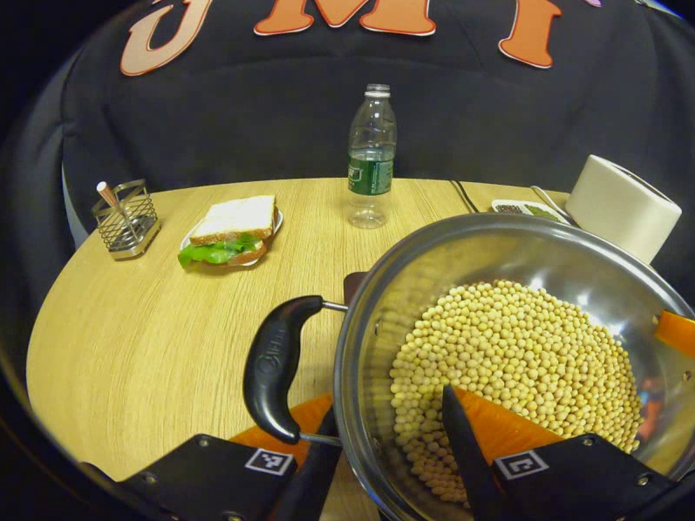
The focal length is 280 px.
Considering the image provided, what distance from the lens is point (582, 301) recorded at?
0.19 m

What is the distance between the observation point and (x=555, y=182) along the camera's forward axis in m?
0.53

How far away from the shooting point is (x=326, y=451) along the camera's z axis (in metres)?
0.08

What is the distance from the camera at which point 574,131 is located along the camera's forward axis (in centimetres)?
41.8

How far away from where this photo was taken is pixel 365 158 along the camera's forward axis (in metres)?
0.30

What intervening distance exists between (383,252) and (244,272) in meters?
0.17

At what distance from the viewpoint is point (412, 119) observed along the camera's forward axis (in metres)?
0.47

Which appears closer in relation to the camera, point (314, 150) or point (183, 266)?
point (183, 266)

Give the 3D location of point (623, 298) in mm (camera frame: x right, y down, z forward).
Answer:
(250, 42, 156)

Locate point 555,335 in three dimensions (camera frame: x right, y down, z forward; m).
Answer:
(0.172, 0.074, 0.175)

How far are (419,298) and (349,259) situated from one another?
15.3cm

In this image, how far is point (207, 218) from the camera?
1.063 ft

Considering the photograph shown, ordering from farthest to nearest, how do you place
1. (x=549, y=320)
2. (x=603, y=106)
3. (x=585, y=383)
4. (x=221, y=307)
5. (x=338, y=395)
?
(x=603, y=106) → (x=221, y=307) → (x=549, y=320) → (x=585, y=383) → (x=338, y=395)

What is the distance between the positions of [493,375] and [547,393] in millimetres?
48

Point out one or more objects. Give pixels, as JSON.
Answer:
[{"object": "counter", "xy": [135, 362]}]

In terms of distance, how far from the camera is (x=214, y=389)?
0.632 feet

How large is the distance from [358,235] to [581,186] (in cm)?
43.3
